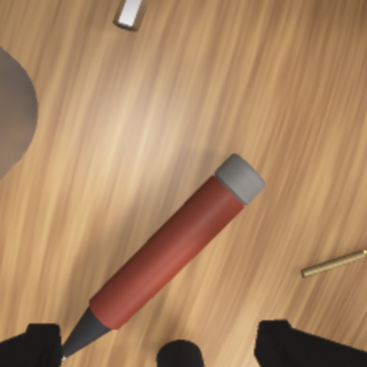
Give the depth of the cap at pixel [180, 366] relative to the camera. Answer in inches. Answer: About 5.1 in.
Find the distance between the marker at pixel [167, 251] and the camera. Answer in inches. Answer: About 4.9 in.
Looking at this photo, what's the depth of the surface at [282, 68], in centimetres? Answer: About 13.3 cm.
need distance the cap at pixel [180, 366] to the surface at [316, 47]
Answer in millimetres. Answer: About 125 mm.
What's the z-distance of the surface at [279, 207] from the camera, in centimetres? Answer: About 14.2 cm.
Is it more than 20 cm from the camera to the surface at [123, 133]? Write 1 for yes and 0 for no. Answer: 0
